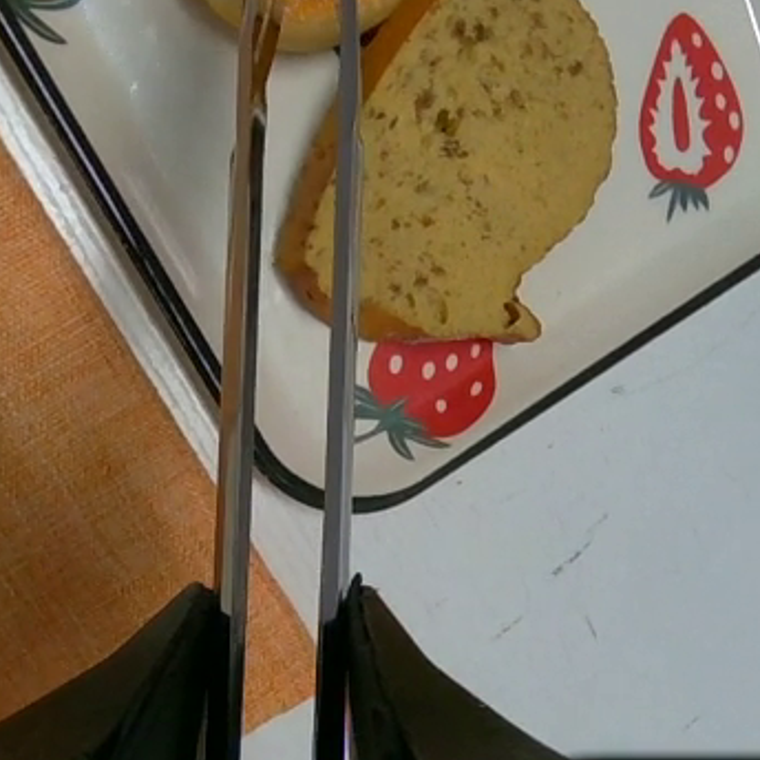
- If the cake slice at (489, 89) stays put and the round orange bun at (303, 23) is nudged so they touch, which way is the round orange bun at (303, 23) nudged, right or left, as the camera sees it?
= right
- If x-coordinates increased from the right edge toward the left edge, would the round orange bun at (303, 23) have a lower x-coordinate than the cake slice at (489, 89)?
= no
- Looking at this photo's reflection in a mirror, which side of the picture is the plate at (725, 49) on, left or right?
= left
